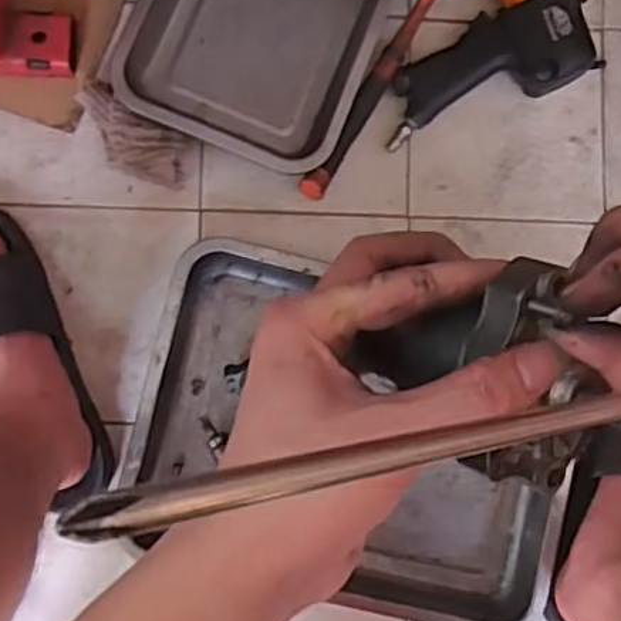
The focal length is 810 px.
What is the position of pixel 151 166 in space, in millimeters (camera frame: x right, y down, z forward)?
(-145, -131, 740)

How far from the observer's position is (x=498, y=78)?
0.798 meters

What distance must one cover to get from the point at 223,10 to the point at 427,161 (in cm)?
24.7

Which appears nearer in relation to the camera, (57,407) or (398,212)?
(57,407)

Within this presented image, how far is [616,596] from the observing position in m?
0.652

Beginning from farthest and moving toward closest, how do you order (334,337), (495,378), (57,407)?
(57,407) → (334,337) → (495,378)

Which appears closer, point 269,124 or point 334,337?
point 334,337

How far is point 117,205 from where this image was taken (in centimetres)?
77.7

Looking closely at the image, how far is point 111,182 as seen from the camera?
0.776 m

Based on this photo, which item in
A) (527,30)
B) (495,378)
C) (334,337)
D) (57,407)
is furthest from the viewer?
(527,30)

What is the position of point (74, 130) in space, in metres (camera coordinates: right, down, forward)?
(-0.223, -0.171, 0.770)

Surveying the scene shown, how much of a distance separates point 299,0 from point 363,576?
56.4cm

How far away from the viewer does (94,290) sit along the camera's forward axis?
2.527ft

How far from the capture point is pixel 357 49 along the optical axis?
759 mm

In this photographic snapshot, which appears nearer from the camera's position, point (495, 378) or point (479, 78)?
point (495, 378)

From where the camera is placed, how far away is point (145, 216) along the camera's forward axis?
0.776 m

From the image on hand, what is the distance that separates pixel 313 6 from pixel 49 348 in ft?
1.359

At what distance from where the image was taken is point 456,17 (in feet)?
2.569

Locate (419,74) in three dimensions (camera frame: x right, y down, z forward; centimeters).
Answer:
(10.8, -23.3, 78.3)

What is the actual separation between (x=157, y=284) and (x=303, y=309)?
0.506 meters

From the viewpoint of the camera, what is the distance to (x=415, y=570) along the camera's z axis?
2.539 feet

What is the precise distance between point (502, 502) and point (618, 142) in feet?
1.251

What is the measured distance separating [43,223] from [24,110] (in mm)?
108
